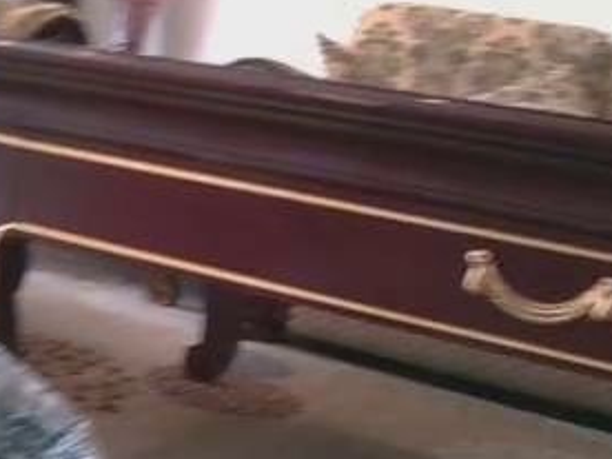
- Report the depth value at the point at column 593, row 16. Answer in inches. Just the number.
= 109.8
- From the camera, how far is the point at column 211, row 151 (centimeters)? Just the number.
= 87.5
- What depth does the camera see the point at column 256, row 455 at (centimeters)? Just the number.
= 128.8
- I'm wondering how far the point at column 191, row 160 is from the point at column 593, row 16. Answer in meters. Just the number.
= 2.212
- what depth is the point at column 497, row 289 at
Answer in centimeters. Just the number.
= 79.6
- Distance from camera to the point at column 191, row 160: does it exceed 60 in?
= nope
